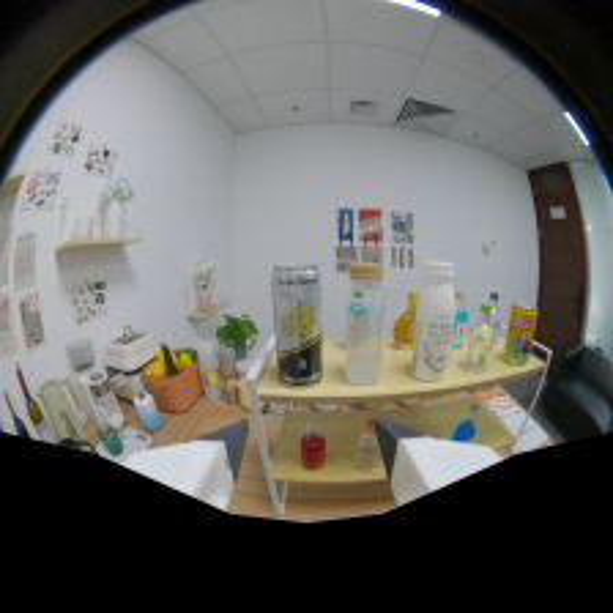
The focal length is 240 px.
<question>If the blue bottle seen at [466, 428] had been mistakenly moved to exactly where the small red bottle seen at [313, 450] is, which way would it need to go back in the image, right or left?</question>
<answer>right</answer>
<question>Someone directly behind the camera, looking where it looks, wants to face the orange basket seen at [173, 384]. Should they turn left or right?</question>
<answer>left</answer>
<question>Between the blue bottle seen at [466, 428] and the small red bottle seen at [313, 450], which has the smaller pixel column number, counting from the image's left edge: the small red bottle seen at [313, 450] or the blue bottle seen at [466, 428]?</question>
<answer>the small red bottle</answer>
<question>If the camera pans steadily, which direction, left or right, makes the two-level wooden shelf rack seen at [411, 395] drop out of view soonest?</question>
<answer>left</answer>
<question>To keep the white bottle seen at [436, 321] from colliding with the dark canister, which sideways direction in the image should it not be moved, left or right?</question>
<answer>left</answer>
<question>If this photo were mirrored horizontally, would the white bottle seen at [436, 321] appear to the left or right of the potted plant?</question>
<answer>left</answer>
